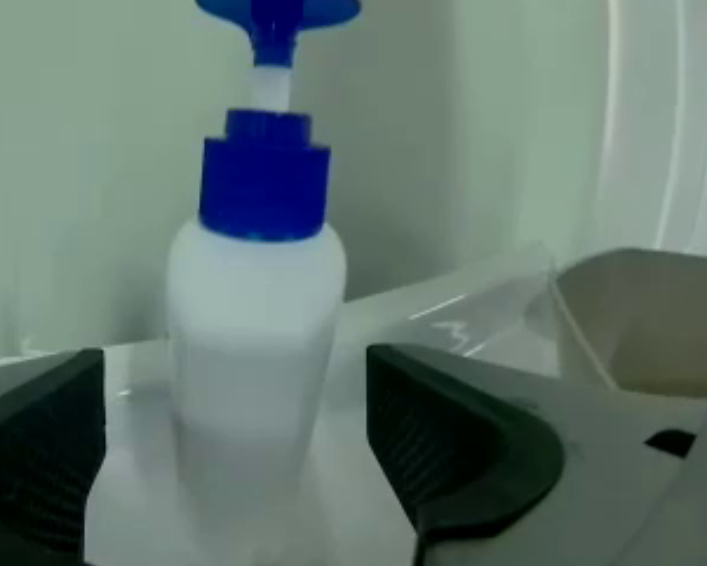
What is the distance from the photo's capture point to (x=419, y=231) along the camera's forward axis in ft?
1.400

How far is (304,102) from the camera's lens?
0.268 metres

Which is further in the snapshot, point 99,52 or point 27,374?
point 99,52

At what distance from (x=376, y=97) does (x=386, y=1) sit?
9.7 cm

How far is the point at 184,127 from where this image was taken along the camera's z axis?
21.3cm

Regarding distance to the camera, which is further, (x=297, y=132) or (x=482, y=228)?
(x=482, y=228)

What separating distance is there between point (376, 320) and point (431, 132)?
10.04 inches

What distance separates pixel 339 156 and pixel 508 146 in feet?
0.986

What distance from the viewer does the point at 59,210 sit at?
0.588ft

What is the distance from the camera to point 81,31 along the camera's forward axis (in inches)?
5.46

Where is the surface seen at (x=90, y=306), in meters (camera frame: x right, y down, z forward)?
(-0.191, 0.029, 0.222)

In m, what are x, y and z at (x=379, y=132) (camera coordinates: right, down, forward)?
(0.031, -0.143, 0.334)

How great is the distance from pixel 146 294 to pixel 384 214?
24.6 centimetres

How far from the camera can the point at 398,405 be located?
9.1cm

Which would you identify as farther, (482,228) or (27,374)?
(482,228)

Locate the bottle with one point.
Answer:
[257, 334]

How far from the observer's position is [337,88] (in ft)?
0.930

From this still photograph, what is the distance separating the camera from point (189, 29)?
0.602 feet
